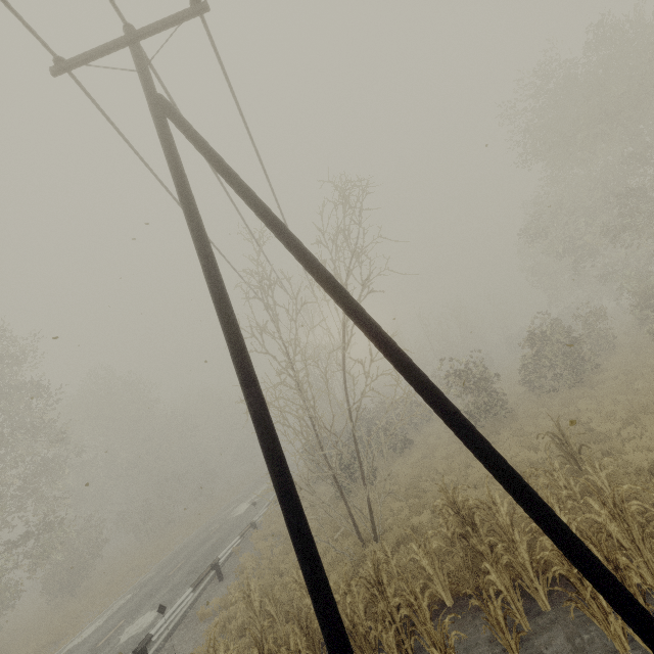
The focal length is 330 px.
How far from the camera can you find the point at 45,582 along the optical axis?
22172mm

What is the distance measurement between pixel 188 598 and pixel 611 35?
3305cm

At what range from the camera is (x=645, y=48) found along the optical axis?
58.1 feet

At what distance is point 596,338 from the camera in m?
20.2

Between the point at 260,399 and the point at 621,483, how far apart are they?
8653 mm

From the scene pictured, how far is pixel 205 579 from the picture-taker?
14500 mm

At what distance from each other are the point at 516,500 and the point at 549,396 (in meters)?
16.1

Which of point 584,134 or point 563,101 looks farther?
point 563,101

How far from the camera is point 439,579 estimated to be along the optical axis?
7199 mm

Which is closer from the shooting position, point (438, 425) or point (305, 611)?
point (305, 611)

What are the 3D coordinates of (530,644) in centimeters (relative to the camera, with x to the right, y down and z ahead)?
(344, 536, 552)

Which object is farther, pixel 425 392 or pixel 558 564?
pixel 558 564

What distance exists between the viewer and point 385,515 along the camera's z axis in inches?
519

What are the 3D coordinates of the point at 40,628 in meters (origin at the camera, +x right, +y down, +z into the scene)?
(-17.24, 18.17, 19.67)

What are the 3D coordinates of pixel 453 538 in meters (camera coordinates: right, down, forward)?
(2.88, 4.82, 7.46)

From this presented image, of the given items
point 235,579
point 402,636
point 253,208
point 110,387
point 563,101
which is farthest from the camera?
point 110,387

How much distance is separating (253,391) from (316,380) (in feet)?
82.7

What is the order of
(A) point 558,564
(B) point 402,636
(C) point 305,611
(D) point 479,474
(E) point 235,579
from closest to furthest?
(A) point 558,564, (B) point 402,636, (C) point 305,611, (D) point 479,474, (E) point 235,579

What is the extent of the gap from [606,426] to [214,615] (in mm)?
14441

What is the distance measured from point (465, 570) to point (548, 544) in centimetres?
280
